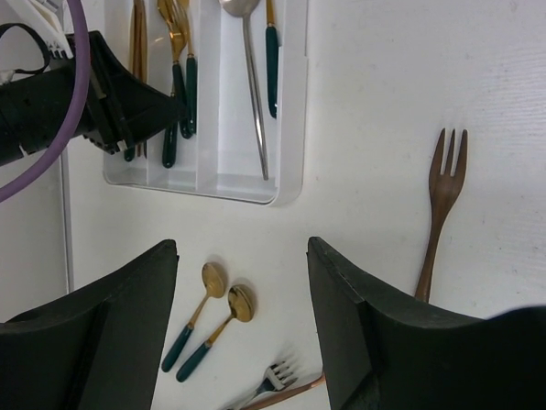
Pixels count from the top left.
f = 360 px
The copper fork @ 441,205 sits 8 in from the gripper's fingertips.
